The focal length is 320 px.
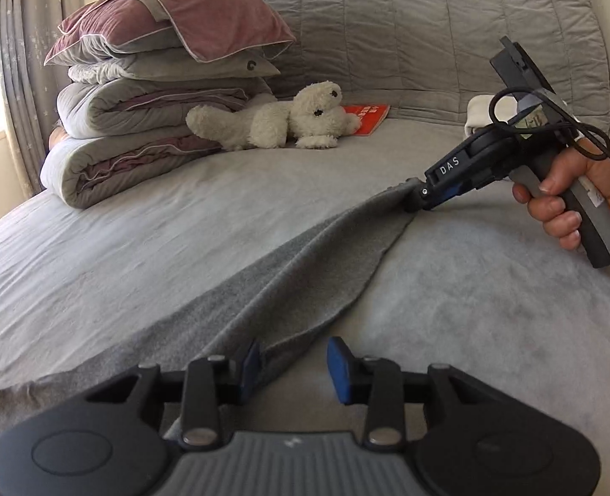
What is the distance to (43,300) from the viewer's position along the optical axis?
0.250 meters

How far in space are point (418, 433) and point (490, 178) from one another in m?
0.205

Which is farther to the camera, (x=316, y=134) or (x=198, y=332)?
(x=316, y=134)

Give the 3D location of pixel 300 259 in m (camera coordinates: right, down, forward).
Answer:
(-0.003, 0.008, 0.211)

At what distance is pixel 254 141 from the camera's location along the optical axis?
22.40 inches

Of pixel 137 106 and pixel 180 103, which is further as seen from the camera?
pixel 180 103

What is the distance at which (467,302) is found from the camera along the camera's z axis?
18.0 centimetres

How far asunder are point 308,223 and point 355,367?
0.220m

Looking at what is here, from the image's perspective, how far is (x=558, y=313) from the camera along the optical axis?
15.5 cm

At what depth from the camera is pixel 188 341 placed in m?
0.177

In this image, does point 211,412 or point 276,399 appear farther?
point 276,399

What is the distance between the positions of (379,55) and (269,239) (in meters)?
0.656

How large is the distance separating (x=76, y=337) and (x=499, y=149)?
13.94 inches

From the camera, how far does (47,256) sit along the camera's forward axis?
353 millimetres

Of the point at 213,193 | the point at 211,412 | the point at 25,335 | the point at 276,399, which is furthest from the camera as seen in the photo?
the point at 213,193

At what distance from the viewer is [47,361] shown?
0.175 meters

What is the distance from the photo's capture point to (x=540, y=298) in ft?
0.555

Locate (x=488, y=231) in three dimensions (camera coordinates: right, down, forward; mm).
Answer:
(167, -17, 252)

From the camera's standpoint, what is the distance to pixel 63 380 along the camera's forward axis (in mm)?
149

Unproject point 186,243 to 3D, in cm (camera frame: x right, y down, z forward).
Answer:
(-12.0, -0.6, 30.6)

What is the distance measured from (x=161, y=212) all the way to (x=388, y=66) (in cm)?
63.7

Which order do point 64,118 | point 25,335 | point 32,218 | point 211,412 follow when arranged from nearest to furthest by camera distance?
1. point 211,412
2. point 25,335
3. point 32,218
4. point 64,118

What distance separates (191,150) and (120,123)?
0.183 m
